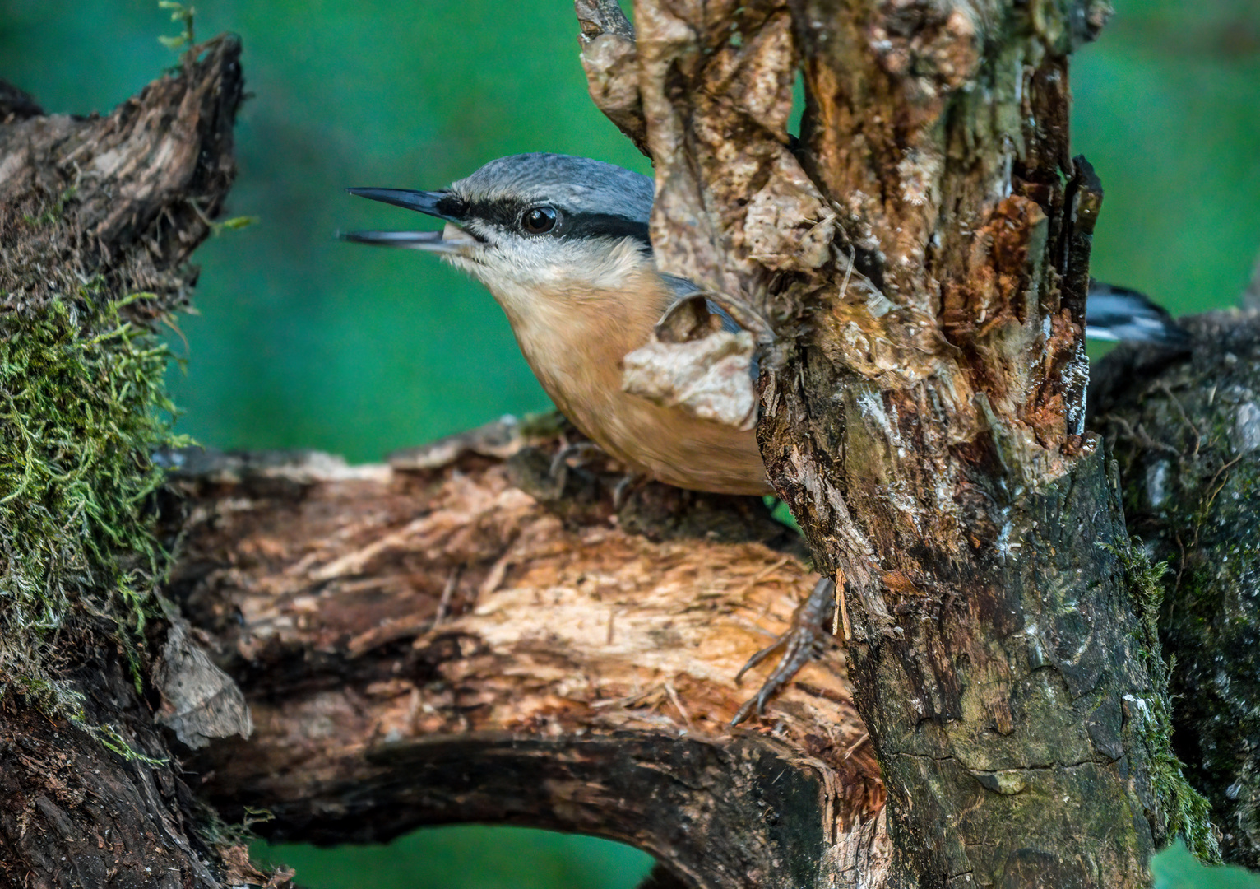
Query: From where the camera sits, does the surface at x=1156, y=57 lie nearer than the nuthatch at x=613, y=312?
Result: no
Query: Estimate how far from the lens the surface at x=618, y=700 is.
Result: Roughly 20.5 cm.
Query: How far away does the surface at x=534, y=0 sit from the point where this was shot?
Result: Its depth is about 25.7 cm.
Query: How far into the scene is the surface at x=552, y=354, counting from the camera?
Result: About 21.2 cm from the camera.
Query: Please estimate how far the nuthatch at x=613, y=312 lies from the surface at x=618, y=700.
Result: Roughly 6.1 cm in a straight line.
